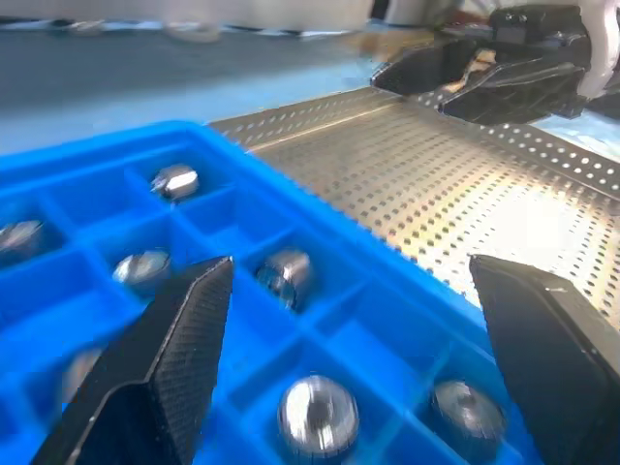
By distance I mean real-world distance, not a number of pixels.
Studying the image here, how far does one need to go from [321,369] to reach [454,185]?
0.291 meters

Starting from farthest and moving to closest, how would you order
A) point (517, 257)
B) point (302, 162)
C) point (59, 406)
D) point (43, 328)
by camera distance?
point (302, 162) → point (517, 257) → point (43, 328) → point (59, 406)

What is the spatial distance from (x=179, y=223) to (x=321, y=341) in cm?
10.7

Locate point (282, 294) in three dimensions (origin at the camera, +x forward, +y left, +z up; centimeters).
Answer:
(20.7, 1.4, -3.2)

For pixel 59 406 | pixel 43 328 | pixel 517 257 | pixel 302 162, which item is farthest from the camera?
pixel 302 162

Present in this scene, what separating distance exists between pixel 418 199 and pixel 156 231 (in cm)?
24.4

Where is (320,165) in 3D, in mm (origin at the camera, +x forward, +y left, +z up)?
(382, -12, 72)

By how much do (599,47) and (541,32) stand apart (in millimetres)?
31

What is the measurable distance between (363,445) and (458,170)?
1.135ft

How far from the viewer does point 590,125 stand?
655mm

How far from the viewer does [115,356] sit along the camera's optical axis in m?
0.064

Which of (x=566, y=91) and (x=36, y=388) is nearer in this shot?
(x=36, y=388)

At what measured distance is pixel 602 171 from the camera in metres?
0.457

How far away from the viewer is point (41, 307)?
7.30 inches

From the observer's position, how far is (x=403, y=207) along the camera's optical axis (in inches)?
13.88

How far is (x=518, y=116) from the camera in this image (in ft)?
0.682

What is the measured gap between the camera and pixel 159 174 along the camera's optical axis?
0.840ft

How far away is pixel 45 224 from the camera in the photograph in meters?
0.208

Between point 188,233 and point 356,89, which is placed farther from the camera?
point 356,89

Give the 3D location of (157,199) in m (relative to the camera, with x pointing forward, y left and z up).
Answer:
(0.231, 0.092, 0.023)

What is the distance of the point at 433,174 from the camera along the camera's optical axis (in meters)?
0.409

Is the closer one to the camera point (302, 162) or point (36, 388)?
point (36, 388)

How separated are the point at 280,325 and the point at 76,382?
8.7 cm
